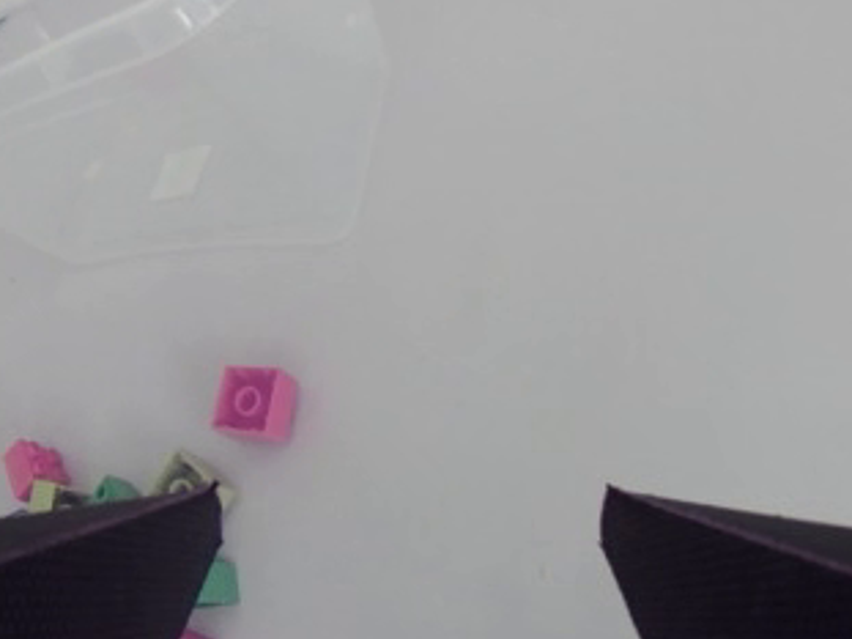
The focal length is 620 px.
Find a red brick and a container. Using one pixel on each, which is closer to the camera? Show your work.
Red brick: pixel (256, 399), depth ≈ 27.9 cm
Container: pixel (160, 105), depth ≈ 21.0 cm
Comparison: 21.0 < 27.9
Closer to the camera: container
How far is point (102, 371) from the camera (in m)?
0.34
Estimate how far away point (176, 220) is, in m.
0.33
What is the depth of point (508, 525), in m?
0.24
